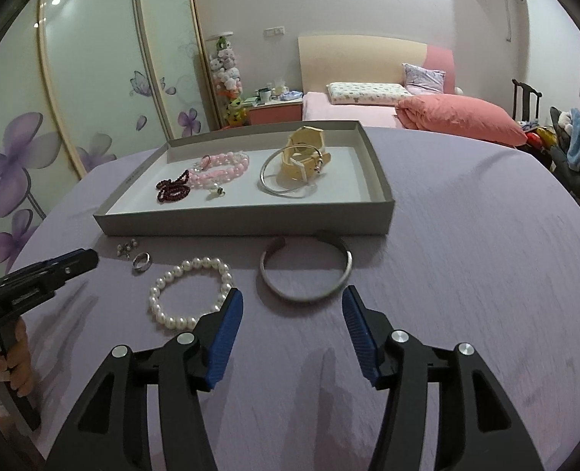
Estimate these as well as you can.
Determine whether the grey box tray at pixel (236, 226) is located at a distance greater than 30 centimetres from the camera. no
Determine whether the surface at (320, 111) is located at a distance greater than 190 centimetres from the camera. no
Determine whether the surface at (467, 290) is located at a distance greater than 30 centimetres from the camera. no
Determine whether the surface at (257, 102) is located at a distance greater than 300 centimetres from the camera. no
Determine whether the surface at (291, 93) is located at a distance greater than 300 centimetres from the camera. no
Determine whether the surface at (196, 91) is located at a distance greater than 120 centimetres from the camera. yes
